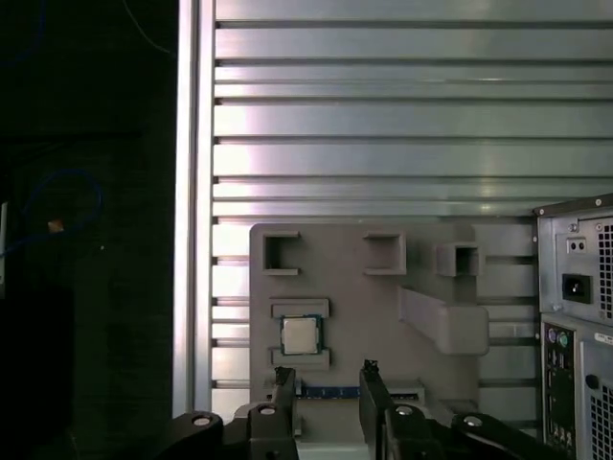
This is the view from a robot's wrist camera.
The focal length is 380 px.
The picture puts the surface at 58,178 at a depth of 122 centimeters.
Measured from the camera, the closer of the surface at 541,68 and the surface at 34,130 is the surface at 541,68.
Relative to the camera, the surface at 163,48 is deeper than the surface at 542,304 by 89 centimeters.
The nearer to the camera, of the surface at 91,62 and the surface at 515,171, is the surface at 515,171.
